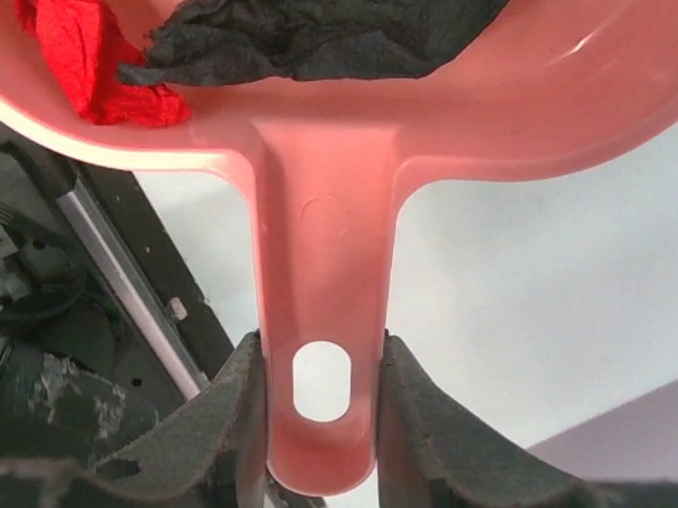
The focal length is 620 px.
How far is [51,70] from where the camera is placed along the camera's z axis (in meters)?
0.11

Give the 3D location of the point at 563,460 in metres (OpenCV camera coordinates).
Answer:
(0.180, 0.166, 0.490)

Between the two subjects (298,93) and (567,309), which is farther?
(567,309)

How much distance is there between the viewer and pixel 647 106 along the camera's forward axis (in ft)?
0.35

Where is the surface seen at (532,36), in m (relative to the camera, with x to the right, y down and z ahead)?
(0.039, -0.045, 0.127)

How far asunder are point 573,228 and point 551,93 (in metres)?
0.29

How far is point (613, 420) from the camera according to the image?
49.1 centimetres

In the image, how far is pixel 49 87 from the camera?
108 mm

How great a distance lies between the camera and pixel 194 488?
0.06m

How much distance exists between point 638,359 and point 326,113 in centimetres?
43.2

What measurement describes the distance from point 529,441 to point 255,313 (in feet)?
0.84

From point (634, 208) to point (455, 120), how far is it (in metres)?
0.33

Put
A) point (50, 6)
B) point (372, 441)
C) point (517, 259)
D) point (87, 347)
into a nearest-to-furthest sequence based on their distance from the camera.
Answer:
point (50, 6)
point (372, 441)
point (87, 347)
point (517, 259)

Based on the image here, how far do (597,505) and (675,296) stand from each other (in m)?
0.47

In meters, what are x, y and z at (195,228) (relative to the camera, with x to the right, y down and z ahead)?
(-0.078, -0.014, 0.336)

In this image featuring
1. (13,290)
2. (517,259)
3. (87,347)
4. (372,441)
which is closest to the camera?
(372,441)

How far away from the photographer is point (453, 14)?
0.12 meters

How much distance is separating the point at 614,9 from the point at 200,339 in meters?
0.31

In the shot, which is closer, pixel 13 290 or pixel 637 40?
pixel 637 40

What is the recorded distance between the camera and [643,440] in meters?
0.50

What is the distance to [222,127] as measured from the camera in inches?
4.39

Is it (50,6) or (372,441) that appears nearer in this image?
(50,6)

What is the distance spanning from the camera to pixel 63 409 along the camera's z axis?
0.23 m
